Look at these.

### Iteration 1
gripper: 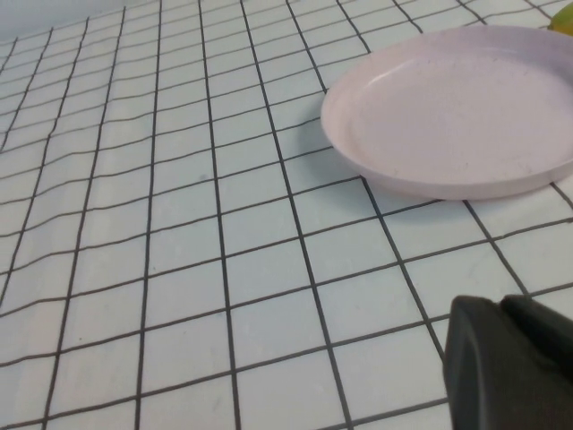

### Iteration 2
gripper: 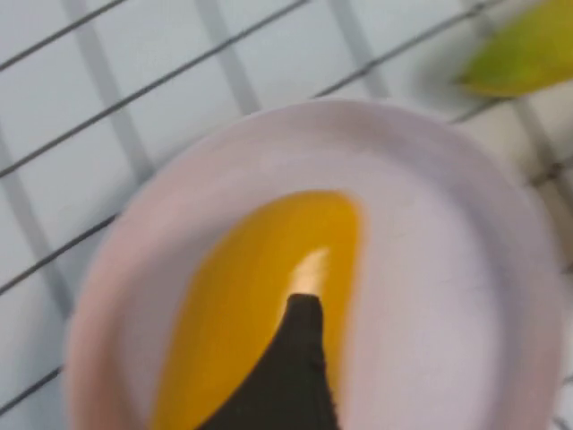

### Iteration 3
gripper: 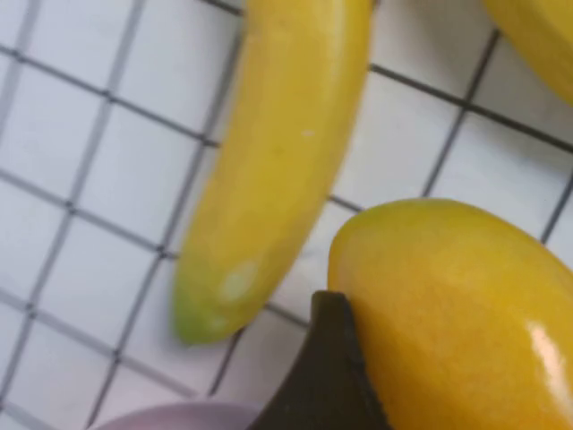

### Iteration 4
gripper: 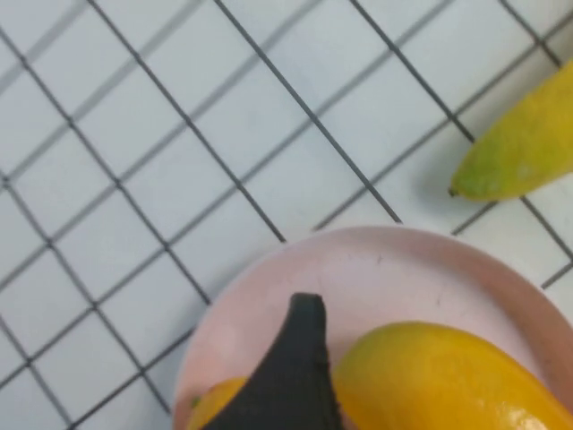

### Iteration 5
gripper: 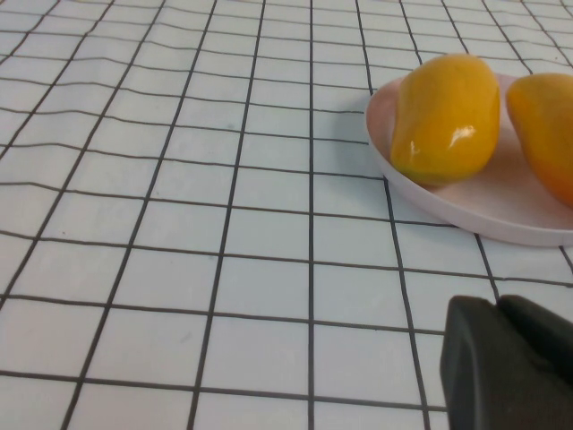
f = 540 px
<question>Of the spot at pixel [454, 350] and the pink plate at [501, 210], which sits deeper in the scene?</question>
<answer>pink plate at [501, 210]</answer>
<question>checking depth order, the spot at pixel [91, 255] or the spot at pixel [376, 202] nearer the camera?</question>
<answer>spot at pixel [91, 255]</answer>
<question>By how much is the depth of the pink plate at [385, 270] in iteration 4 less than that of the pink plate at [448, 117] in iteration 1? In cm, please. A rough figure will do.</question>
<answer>12</answer>
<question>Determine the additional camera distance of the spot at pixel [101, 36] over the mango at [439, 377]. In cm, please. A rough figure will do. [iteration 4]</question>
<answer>9</answer>
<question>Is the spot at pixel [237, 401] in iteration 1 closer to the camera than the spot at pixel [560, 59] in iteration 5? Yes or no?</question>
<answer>Yes.</answer>
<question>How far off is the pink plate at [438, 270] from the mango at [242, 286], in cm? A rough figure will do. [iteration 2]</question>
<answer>9</answer>
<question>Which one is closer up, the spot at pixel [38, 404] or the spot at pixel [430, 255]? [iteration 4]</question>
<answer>spot at pixel [430, 255]</answer>
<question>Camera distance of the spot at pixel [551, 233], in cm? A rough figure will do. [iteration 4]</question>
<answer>24</answer>
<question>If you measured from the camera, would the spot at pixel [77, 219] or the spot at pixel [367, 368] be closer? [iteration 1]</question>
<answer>spot at pixel [367, 368]</answer>
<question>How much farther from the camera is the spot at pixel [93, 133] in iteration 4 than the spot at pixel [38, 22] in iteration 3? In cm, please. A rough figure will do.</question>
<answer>6</answer>
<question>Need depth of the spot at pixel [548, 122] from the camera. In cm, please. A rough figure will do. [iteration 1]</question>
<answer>35</answer>
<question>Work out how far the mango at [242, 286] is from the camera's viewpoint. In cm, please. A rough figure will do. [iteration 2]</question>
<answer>17</answer>
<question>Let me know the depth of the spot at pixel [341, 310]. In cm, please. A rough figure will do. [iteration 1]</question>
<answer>28</answer>
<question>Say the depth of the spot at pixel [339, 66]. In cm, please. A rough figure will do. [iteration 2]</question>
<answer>24</answer>
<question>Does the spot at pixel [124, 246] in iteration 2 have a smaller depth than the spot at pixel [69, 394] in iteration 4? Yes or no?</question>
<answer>Yes.</answer>
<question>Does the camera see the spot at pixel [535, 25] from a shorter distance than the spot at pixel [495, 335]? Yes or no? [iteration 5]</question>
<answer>No.</answer>
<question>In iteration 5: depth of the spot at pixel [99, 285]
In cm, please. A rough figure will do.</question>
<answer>27</answer>
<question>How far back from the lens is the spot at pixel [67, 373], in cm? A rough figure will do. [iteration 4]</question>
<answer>28</answer>
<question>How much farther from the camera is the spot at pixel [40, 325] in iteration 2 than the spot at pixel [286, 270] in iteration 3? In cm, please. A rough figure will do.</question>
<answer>5</answer>
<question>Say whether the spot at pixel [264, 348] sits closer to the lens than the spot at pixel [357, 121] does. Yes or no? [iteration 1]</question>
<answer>Yes.</answer>
